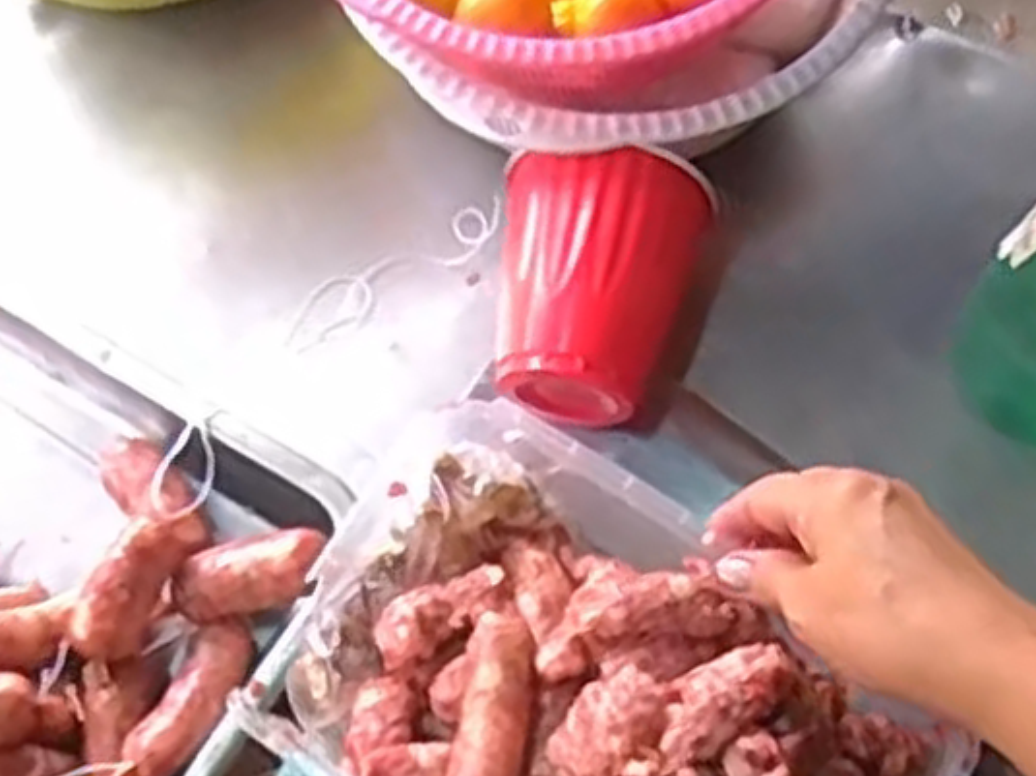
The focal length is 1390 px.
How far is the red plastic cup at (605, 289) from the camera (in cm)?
63.8
